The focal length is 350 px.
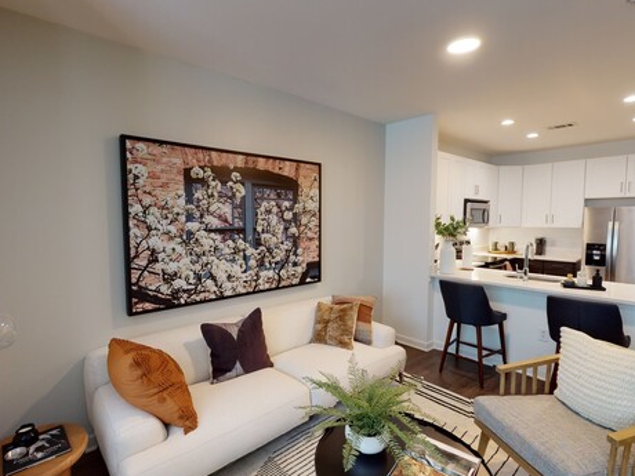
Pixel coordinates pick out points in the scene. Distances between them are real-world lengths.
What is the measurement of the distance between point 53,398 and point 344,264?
2629mm

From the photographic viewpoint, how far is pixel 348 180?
3.75 meters

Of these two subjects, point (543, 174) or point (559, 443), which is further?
point (543, 174)

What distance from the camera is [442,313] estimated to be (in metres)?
3.94

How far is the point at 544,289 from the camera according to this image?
3075 millimetres

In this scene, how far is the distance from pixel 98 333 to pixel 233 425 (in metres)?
1.06

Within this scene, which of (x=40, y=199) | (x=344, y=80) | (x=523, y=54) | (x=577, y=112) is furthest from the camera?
(x=577, y=112)

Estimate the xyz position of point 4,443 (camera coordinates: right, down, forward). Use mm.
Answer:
(-1450, 953, 1559)

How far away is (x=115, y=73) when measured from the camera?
2178 millimetres

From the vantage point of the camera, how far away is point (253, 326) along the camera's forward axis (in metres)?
2.54

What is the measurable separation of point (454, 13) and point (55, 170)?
2405 mm

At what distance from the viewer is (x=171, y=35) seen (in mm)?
2108

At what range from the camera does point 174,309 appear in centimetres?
247

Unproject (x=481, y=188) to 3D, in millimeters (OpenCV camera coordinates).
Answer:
(2412, -734, 5269)

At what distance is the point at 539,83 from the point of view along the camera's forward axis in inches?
114

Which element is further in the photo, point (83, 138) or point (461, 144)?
point (461, 144)

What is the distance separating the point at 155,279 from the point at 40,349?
28.4 inches

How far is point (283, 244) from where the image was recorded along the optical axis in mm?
3110

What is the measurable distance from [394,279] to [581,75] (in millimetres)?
2488

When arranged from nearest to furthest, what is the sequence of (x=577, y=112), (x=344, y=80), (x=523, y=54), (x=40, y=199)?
1. (x=40, y=199)
2. (x=523, y=54)
3. (x=344, y=80)
4. (x=577, y=112)

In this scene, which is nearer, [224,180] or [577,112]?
[224,180]

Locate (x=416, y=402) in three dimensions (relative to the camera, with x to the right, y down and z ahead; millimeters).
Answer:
(784, 1317, 2821)

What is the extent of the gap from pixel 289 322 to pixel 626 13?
286 cm
